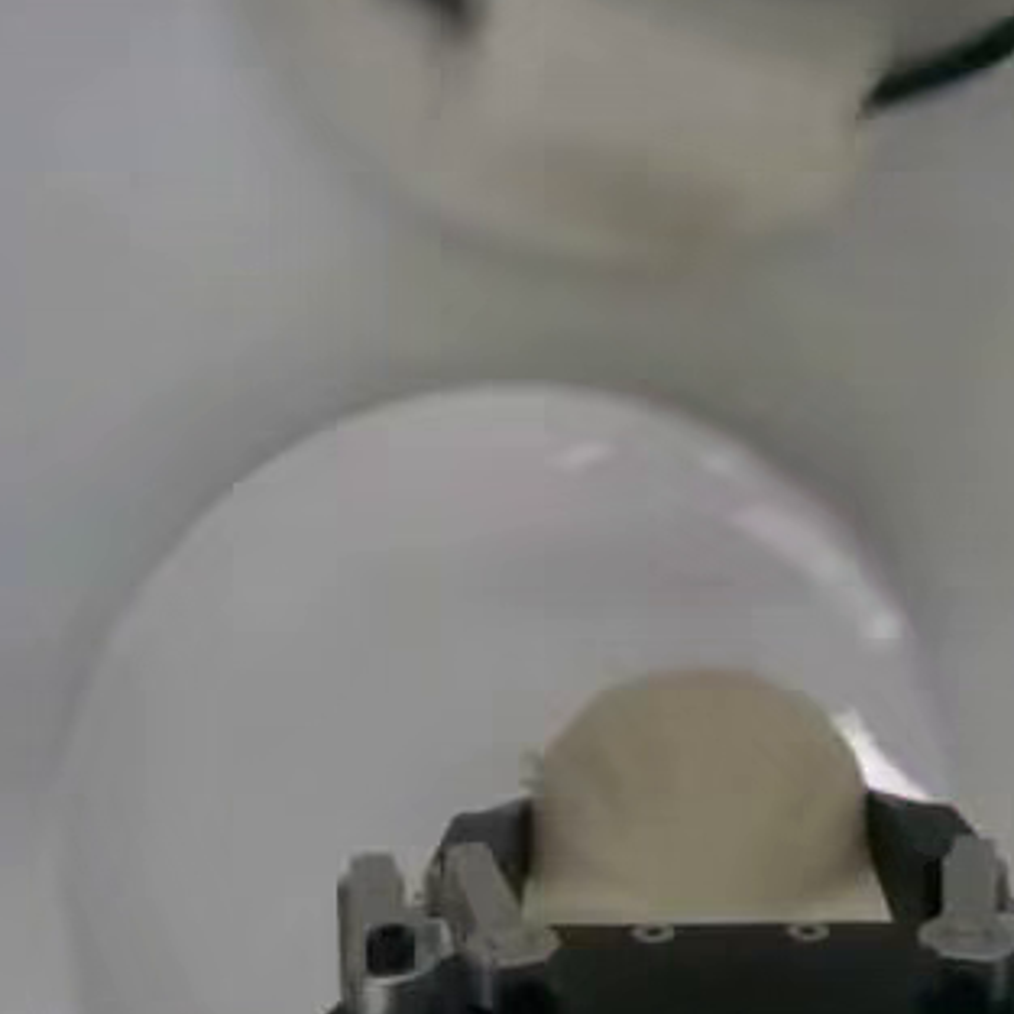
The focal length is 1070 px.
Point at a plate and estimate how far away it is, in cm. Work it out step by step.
Location: (264, 711)
Endpoints: (71, 937), (812, 503)
Span in the image = √((812 - 71)² + (937 - 503)²) = 859 px
Real span ≈ 29.0 cm
Depth = focal length · real span / span in the image = 1070 · 29.0 / 859 = 36.1 cm
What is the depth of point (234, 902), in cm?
36.4
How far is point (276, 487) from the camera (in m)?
0.350
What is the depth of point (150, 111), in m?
0.369
